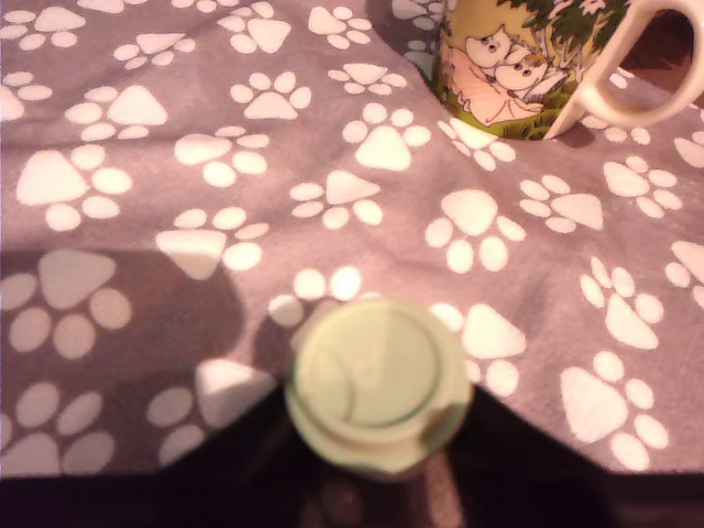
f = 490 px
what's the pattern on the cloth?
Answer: paw prints
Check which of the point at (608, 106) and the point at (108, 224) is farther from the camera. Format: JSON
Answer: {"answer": "point at (608, 106)"}
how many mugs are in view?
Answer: just one
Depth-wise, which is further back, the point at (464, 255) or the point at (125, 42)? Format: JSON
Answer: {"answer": "point at (125, 42)"}
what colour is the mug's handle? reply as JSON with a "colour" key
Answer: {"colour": "cream"}
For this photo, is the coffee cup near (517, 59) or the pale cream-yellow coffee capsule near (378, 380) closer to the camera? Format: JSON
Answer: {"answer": "pale cream-yellow coffee capsule"}
